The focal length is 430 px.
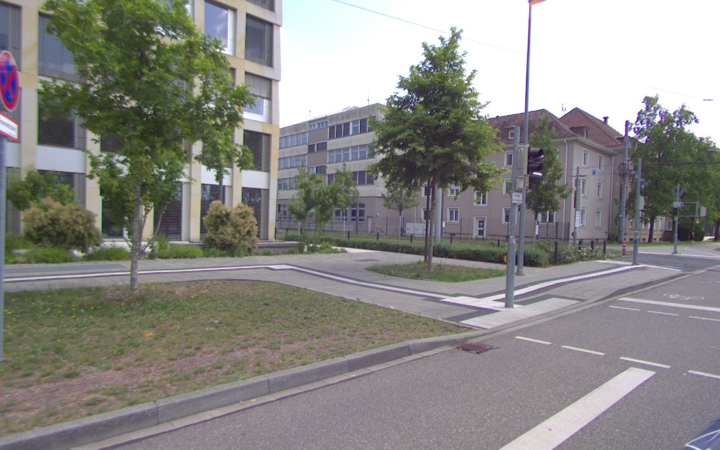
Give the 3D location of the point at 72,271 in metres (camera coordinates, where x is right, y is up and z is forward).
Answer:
(-7.20, -1.13, 10.63)

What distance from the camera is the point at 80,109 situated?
771cm

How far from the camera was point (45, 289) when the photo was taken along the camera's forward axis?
26.5 feet

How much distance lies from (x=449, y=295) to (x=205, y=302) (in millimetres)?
5125

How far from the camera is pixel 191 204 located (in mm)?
26249

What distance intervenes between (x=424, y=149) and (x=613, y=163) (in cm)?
5454

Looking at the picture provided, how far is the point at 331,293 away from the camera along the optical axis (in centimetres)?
905

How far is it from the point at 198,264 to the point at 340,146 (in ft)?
184

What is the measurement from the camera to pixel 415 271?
13671mm

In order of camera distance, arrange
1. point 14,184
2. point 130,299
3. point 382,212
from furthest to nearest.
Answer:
point 382,212, point 14,184, point 130,299

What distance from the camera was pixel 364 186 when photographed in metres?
63.3

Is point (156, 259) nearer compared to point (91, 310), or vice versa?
point (91, 310)

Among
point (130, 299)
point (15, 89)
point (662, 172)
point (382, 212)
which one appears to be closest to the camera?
point (15, 89)

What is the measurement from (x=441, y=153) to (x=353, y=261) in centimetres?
495

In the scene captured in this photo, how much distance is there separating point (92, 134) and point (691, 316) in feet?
37.7

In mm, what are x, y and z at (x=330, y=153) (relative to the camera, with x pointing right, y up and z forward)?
(-4853, 11153, 70352)

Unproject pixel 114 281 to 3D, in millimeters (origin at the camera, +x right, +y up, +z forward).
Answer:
(-5449, -1215, 9416)

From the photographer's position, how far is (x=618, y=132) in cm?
6437

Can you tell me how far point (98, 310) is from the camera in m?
6.78

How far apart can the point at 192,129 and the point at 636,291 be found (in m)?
11.1

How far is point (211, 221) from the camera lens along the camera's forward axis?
54.9 ft

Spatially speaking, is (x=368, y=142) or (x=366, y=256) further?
(x=366, y=256)

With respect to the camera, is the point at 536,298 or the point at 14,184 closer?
the point at 536,298
